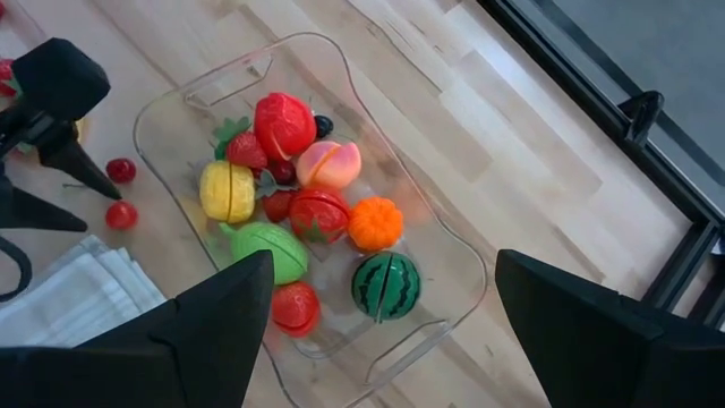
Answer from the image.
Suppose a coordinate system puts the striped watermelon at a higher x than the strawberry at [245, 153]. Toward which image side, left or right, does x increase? right
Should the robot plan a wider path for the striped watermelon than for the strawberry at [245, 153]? yes
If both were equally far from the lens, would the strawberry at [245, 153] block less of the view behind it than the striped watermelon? yes
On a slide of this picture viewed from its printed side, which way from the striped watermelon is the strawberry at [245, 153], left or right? left
